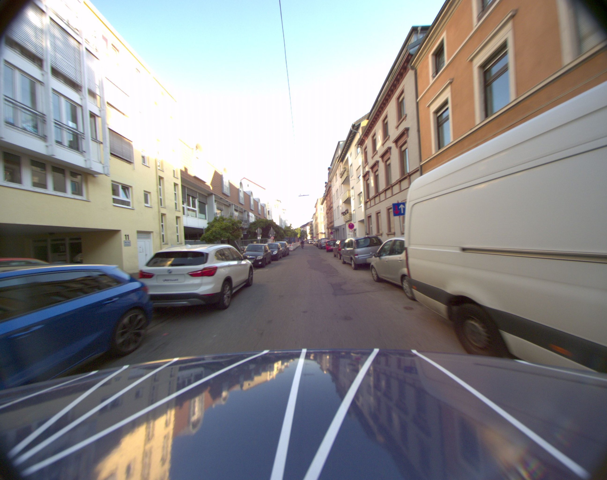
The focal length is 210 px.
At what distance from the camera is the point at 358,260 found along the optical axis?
10105 millimetres

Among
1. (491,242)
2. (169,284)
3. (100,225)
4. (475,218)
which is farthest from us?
(100,225)

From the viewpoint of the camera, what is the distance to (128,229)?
1287 cm

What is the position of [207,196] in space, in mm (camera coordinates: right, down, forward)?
(-11641, -5479, 25590)

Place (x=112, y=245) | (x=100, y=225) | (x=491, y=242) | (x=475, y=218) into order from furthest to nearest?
(x=112, y=245) → (x=100, y=225) → (x=475, y=218) → (x=491, y=242)

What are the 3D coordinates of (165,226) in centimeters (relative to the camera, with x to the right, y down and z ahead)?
(-1072, -119, 1646)

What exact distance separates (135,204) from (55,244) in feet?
15.7

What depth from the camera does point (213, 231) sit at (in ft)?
52.8

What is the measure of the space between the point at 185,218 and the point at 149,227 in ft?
21.4

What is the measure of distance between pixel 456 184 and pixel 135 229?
54.2 feet

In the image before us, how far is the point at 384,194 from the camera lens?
16096 mm

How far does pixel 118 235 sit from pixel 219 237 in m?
5.78

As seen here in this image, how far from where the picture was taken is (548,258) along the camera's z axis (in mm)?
1675

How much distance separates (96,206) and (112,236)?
6.71ft

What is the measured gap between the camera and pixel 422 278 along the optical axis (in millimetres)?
3346

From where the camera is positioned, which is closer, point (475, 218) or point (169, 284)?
point (475, 218)

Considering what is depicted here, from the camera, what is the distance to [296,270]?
39.0 feet

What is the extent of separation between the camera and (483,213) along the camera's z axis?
2.25 m

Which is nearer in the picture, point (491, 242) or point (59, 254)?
point (491, 242)

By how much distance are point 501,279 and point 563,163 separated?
105 centimetres

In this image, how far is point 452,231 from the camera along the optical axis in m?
2.69

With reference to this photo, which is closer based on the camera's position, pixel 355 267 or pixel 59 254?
pixel 355 267

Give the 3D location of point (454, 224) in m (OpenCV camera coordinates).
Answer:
(1.88, -0.22, 2.67)
